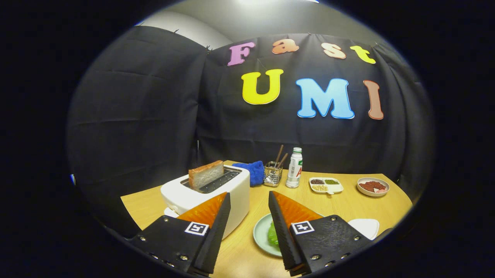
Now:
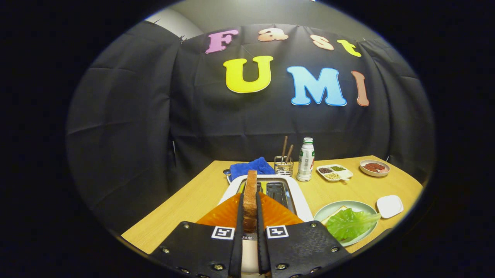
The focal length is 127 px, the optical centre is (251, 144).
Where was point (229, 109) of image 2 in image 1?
[243, 118]
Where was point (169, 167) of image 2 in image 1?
[190, 161]
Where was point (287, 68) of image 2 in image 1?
[296, 81]
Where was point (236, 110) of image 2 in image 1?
[249, 119]
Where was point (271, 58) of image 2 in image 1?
[282, 71]
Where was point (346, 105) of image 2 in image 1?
[354, 118]
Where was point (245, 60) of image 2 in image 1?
[259, 73]
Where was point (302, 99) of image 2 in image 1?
[308, 111]
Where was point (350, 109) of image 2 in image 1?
[359, 123]
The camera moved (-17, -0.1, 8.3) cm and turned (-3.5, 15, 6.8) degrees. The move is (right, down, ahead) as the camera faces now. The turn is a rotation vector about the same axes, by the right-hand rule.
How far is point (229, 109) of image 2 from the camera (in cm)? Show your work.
Same point in image 1: (243, 118)
Lens distortion: too large to triangulate
Depth by eye ≈ 71.8 cm
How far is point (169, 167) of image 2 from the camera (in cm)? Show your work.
Same point in image 1: (190, 161)
Lens distortion: too large to triangulate
Depth by eye ≈ 82.9 cm
